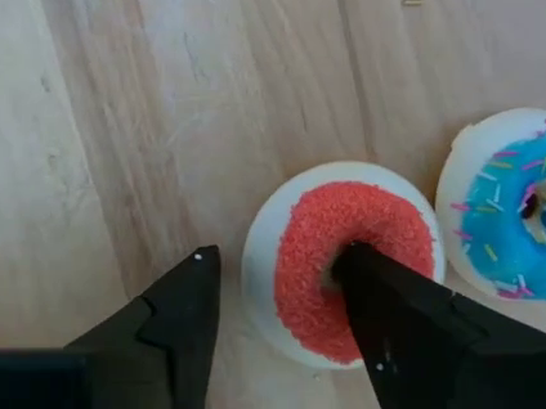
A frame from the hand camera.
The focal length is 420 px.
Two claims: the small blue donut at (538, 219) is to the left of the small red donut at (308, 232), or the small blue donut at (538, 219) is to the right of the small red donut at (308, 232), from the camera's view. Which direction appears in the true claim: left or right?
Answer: Right.
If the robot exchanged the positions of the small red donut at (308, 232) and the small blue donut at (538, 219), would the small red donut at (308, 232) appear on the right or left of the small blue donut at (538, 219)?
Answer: Right.
